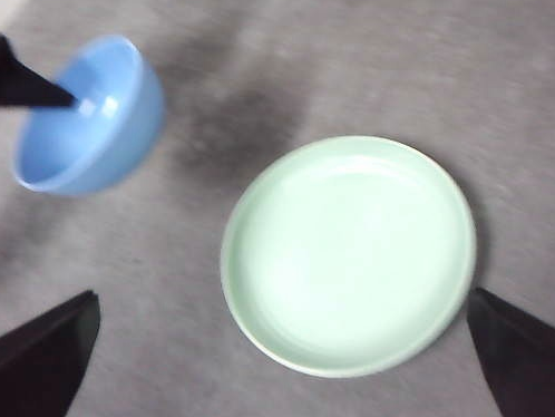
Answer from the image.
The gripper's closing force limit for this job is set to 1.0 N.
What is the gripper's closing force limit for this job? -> The closing force limit is 1.0 N.
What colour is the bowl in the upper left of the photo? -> The bowl is light blue.
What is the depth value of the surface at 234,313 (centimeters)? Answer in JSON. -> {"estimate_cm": 40.1}
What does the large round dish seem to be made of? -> Glazed ceramic, by its look
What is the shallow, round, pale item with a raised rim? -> A plate
